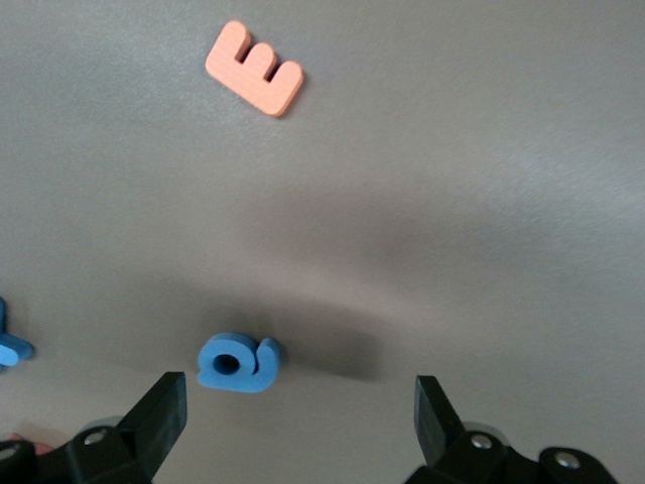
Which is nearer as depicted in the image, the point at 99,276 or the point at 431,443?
the point at 431,443

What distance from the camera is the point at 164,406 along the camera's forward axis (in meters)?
0.13

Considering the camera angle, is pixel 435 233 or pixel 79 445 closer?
pixel 79 445

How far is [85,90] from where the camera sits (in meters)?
0.15

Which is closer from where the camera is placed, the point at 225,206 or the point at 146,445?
the point at 146,445

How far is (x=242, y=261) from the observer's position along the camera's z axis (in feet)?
0.53

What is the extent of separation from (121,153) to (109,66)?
3.2 centimetres

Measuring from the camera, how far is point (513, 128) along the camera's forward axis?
0.15 m

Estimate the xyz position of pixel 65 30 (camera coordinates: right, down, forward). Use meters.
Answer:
(-0.096, -0.079, 0.143)

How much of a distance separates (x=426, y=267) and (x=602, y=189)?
0.07 metres

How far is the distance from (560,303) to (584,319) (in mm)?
13

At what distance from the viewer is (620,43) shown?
0.14 metres

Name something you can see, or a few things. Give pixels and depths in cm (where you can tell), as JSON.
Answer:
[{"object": "red letter", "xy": [41, 448]}, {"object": "blue letter", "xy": [237, 363], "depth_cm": 17.0}]

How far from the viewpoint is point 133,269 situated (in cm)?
16.4

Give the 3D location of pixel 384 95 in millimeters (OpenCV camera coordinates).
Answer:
(22, -56, 145)

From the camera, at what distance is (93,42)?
14.3cm

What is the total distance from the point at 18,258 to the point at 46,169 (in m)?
0.04

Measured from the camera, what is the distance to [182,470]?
0.19m
